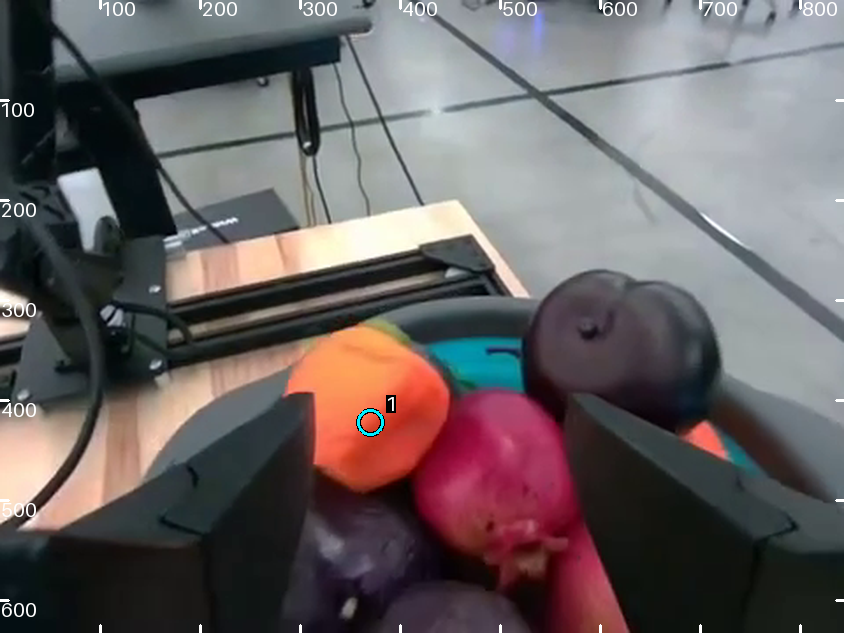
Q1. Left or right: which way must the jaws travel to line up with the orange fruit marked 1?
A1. left

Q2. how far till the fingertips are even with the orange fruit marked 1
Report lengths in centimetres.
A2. 1.8 cm

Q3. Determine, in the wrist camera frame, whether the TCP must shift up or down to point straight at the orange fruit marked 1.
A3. down

